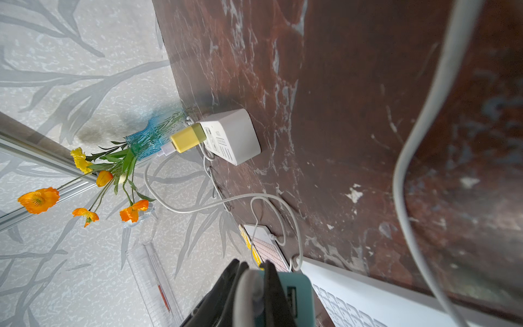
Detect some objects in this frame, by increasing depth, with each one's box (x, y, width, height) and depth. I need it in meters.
white cable: [393, 0, 91, 327], 0.048 m
white power adapter: [198, 108, 63, 57], 0.183 m
yellow charger: [170, 123, 37, 30], 0.268 m
orange flower: [72, 208, 27, 20], 0.480 m
orange flower: [120, 200, 29, 23], 0.496 m
yellow flower: [70, 147, 23, 27], 0.502 m
orange flower: [96, 170, 17, 17], 0.517 m
blue glass vase: [125, 107, 62, 54], 0.575 m

